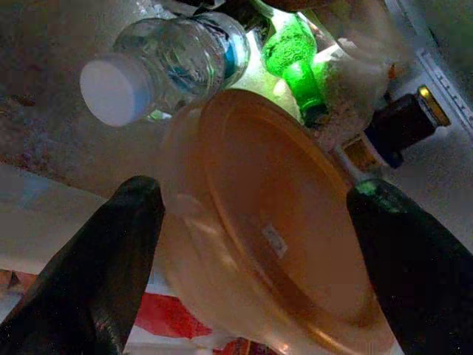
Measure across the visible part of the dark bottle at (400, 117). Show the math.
Actual span ≈ 6.5 cm
Edge pixels: (388, 103), (419, 140)
Span in the image = √((419 − 388)² + (140 − 103)²) = 48 px
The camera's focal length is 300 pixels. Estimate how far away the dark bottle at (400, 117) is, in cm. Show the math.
Distance from the camera = focal length × actual span / span in the image = 300 × 6.5 / 48 = 40.6 cm
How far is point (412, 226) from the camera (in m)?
0.071
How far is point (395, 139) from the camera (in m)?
0.408
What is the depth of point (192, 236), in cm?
10.2
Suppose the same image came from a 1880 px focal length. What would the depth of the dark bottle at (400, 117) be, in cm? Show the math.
Distance from the camera = focal length × actual span / span in the image = 1880 × 6.5 / 48 = 254.6 cm
